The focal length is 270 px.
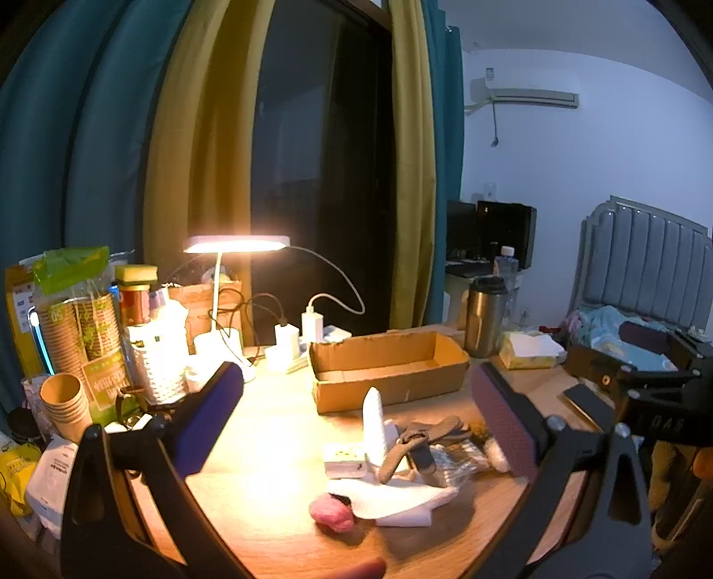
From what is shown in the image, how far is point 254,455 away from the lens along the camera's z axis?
29.5cm

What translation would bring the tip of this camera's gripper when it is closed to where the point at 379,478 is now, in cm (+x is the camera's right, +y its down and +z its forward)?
(2.9, 17.8, 12.1)

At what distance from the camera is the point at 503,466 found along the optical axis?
0.236 meters

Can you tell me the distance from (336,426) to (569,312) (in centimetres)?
217.1

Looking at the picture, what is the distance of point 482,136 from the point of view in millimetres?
1863

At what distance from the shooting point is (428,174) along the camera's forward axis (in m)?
1.074

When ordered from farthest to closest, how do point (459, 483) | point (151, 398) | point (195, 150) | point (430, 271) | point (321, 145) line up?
1. point (430, 271)
2. point (321, 145)
3. point (195, 150)
4. point (151, 398)
5. point (459, 483)

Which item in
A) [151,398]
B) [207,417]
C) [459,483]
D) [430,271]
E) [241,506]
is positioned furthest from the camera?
[430,271]

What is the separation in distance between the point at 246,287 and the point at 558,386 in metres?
0.720

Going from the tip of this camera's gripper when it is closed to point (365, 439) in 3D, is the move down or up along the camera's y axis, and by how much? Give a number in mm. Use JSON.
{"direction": "down", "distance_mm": 162}

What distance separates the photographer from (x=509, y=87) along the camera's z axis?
146.0cm

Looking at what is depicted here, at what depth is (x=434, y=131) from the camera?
106.2 cm

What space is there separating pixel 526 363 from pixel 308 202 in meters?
0.910

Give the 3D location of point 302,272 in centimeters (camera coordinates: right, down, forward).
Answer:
(-19.3, -6.0, 101.7)

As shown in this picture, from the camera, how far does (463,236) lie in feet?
5.615

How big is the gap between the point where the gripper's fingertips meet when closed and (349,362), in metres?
0.388

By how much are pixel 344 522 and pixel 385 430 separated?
147mm

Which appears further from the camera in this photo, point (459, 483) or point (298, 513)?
point (459, 483)

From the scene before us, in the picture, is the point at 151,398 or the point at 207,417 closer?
the point at 207,417

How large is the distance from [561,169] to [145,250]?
8.073ft

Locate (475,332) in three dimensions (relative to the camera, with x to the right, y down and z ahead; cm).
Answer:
(25.9, 9.5, 54.1)

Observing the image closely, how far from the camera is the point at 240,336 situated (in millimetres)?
524

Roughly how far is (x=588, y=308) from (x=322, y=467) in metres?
2.188

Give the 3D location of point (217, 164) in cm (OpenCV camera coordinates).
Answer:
(-31.7, -28.7, 53.1)

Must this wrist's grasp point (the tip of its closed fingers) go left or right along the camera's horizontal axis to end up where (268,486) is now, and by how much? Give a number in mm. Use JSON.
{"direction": "left", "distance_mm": 102}

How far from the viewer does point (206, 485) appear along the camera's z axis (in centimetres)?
22.8

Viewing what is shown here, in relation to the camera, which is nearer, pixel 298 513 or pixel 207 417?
pixel 207 417
